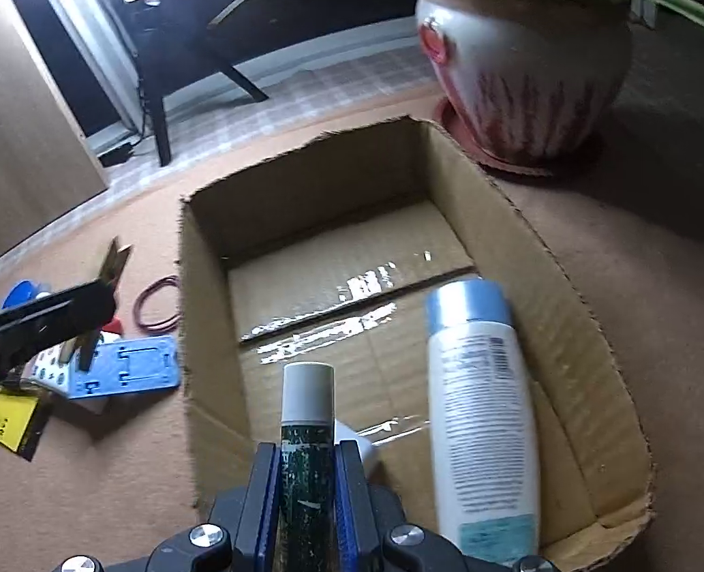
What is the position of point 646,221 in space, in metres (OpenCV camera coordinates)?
(0.222, -0.057, 0.258)

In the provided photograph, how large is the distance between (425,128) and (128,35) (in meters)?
0.421

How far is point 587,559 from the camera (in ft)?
0.356

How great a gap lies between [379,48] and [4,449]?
626 mm

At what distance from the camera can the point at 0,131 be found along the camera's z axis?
337 mm

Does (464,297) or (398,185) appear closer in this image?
(464,297)

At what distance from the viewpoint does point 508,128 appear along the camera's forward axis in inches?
10.68

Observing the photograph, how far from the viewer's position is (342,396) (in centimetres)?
21.7

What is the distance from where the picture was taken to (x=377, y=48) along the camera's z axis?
1.687ft

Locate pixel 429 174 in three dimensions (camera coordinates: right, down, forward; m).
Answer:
(0.054, -0.077, 0.279)

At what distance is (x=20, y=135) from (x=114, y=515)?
0.428 meters

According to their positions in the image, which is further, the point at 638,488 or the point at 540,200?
the point at 540,200

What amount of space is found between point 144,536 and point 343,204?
0.251 m

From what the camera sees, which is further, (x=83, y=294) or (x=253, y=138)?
(x=253, y=138)

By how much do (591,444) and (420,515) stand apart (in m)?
0.086

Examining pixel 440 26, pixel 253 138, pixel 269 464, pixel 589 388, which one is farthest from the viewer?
pixel 253 138

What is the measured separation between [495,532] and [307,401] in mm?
93

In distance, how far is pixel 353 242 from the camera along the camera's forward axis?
0.922ft

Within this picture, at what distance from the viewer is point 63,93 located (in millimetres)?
443

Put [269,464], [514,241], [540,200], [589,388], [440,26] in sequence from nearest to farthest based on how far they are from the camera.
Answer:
1. [269,464]
2. [589,388]
3. [514,241]
4. [440,26]
5. [540,200]

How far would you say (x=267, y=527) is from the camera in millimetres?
79

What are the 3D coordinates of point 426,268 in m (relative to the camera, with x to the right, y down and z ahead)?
(0.046, -0.011, 0.256)

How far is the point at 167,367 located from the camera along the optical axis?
24.6 centimetres
